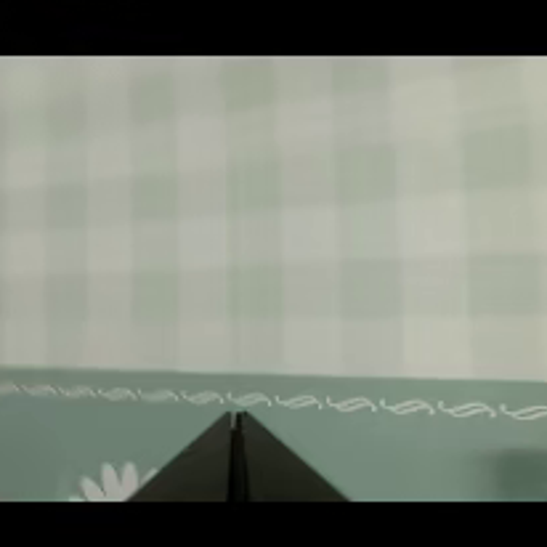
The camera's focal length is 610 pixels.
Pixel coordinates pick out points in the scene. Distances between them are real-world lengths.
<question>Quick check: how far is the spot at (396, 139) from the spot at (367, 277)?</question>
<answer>approximately 0.095 m</answer>
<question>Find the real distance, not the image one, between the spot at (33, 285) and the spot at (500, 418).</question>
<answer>approximately 0.381 m</answer>
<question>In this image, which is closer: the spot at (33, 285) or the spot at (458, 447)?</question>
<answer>the spot at (458, 447)</answer>
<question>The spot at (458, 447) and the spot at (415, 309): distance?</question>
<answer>approximately 0.092 m</answer>
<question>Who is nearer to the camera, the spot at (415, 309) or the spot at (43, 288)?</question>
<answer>the spot at (415, 309)</answer>
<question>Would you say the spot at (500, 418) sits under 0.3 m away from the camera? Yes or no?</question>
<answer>no</answer>
